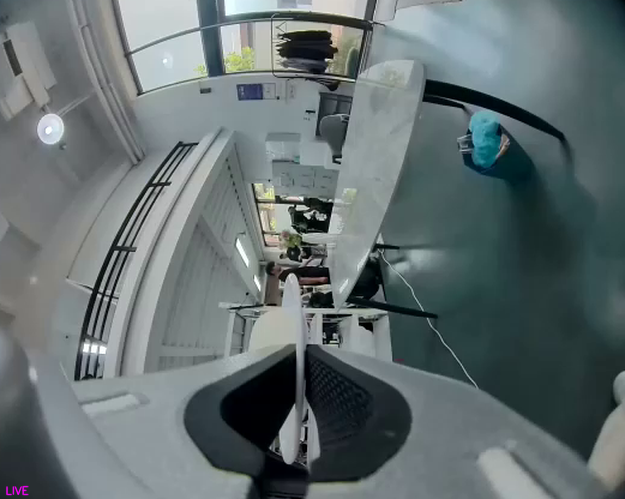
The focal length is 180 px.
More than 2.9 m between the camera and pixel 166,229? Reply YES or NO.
NO.
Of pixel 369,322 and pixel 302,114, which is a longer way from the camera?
Pixel 302,114.
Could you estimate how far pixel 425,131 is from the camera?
1.2 m.
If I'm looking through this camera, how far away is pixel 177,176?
2.2 m.
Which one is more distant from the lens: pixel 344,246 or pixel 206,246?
Pixel 206,246.
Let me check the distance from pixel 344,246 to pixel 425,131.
1.3 m.
